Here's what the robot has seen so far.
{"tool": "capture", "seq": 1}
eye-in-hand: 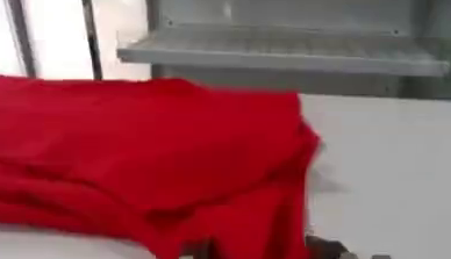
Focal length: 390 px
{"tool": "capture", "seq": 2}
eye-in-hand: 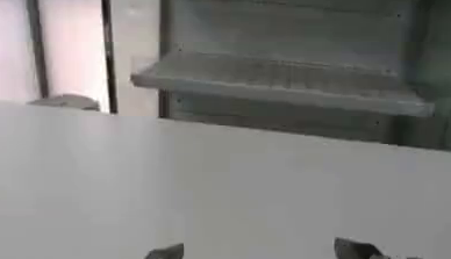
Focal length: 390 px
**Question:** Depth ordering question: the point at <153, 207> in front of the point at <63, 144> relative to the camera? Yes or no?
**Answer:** yes

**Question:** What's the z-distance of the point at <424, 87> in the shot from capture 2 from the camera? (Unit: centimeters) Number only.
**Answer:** 127.7

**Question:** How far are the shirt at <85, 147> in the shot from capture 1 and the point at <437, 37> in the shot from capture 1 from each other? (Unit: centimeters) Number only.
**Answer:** 123.7

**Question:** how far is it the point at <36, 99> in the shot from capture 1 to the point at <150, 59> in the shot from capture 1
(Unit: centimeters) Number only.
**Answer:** 63.2

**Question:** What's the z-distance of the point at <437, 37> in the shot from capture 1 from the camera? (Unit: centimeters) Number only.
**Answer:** 124.0

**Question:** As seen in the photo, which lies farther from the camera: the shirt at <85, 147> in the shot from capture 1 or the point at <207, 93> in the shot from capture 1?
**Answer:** point at <207, 93> in the shot from capture 1

